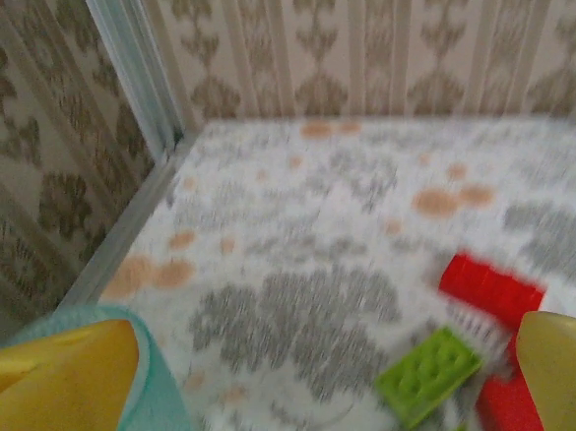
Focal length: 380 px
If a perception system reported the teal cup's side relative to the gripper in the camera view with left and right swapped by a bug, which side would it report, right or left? right
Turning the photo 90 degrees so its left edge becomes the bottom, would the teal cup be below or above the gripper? below
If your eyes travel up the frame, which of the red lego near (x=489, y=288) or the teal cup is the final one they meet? the red lego
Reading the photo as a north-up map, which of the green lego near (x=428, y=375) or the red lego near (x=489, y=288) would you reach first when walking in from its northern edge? the red lego
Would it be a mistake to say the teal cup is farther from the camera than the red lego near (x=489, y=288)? yes
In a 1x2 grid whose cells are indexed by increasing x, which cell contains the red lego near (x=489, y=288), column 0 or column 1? column 1
